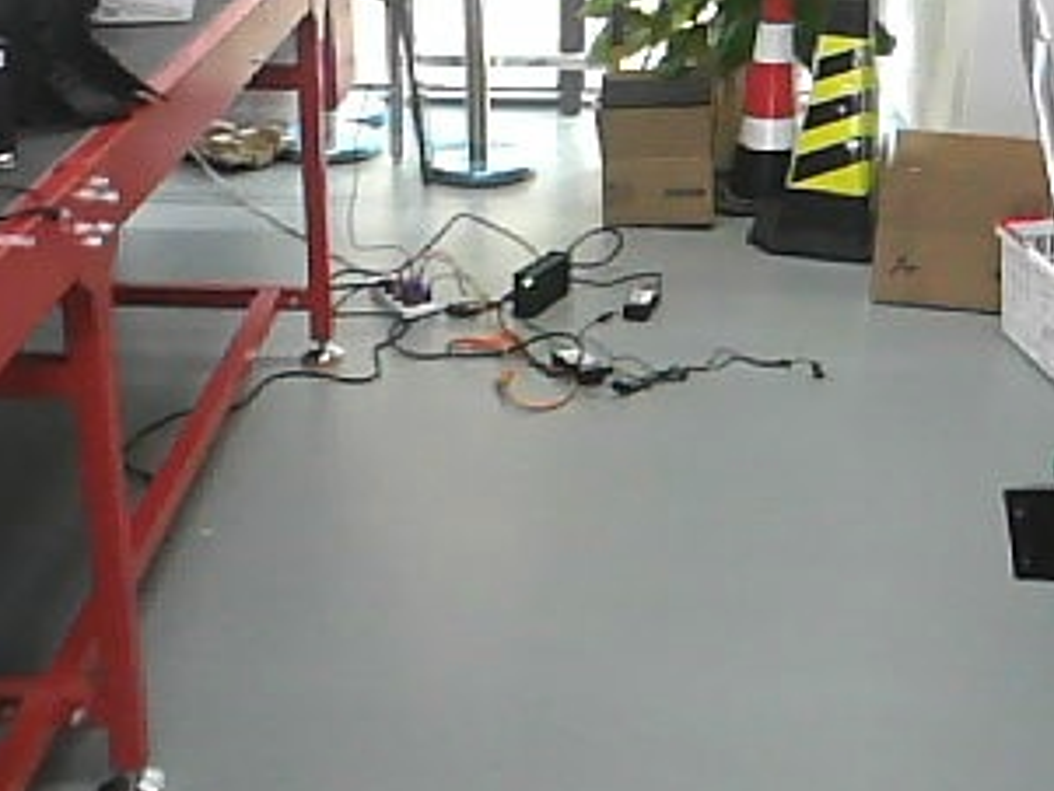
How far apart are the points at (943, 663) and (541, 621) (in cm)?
56.5
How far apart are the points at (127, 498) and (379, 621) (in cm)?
61.3
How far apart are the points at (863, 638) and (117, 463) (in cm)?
108.3
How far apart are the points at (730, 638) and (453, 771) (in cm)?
52.9
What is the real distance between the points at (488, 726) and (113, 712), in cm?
46.4
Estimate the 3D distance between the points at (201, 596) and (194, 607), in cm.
2.0
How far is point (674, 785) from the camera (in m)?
2.120
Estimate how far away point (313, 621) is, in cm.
238.5
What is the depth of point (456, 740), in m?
2.187
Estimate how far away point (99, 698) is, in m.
2.011
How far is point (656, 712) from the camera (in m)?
2.266
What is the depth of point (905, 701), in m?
2.263
